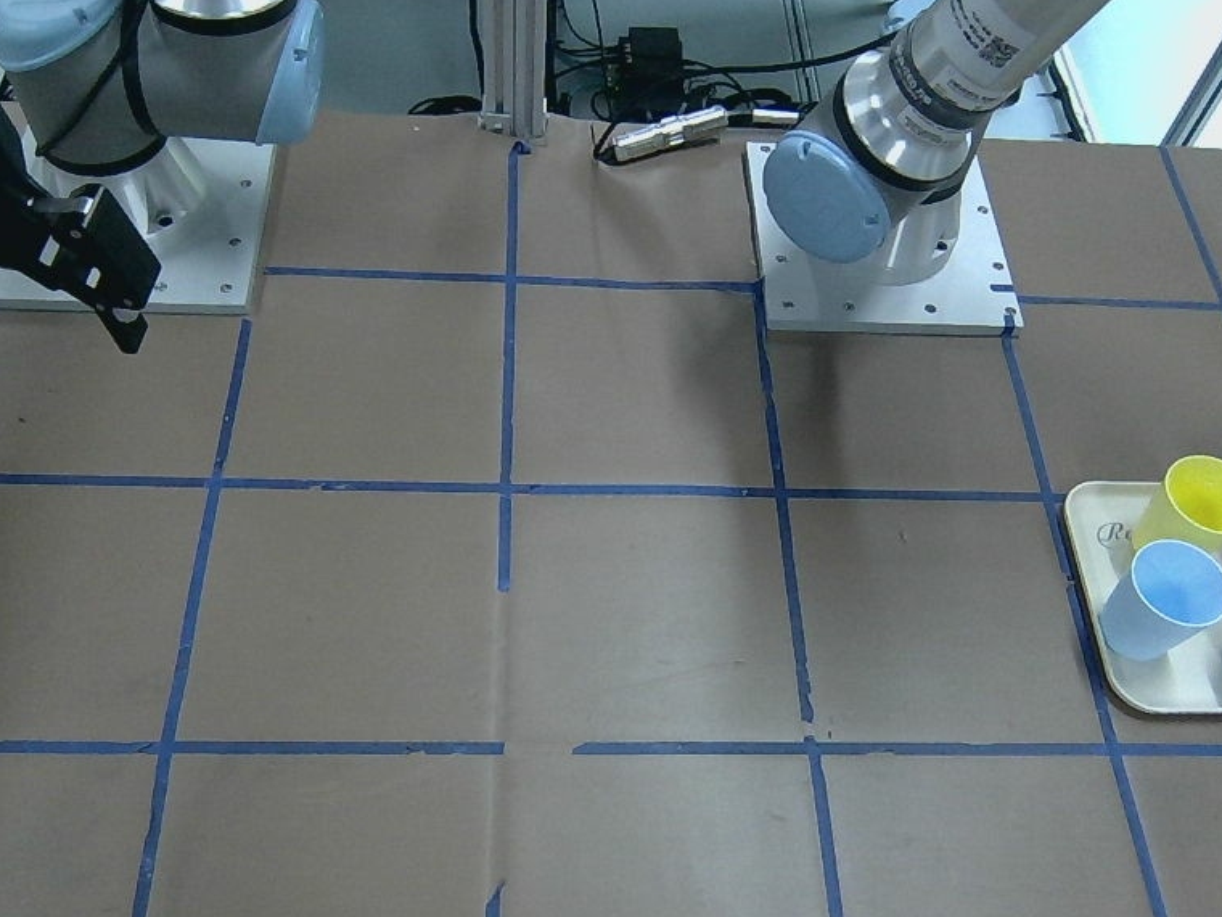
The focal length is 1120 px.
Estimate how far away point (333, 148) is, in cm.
116.6
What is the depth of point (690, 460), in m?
0.993
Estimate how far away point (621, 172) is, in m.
1.158
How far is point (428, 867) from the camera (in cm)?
80.2
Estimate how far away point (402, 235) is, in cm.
111.1
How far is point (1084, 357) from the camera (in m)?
1.078
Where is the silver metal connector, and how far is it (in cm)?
(676, 129), 118.2 cm
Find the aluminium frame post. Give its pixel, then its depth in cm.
(515, 102), 116.0 cm
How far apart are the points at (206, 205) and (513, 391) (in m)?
0.366
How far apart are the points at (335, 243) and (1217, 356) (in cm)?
86.9
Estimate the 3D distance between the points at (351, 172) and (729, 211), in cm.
39.1
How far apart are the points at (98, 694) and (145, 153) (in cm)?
49.0
